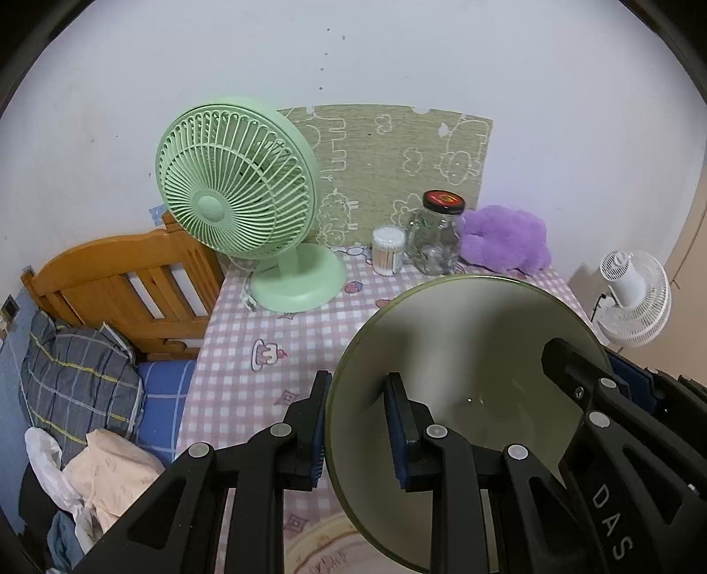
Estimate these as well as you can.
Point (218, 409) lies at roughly 30.8 centimeters from the camera.
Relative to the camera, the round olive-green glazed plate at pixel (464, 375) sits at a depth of 13.1 centimeters.
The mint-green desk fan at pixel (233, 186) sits 22.3 centimeters from the camera.
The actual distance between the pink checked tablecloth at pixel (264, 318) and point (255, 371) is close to 9.6 centimeters.
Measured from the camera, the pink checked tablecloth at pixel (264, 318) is 41.5 centimeters away.
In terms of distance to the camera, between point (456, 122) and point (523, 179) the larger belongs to point (523, 179).
